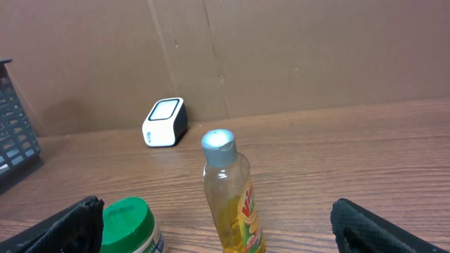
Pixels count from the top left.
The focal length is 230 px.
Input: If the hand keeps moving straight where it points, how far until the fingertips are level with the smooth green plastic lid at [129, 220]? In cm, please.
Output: 11
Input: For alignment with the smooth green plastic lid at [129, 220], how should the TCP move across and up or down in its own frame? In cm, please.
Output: left 10 and down 13
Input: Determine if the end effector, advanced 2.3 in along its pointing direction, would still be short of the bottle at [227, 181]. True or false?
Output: True
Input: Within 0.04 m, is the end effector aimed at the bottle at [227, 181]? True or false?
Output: False
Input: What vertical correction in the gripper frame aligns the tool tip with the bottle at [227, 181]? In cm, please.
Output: down 6
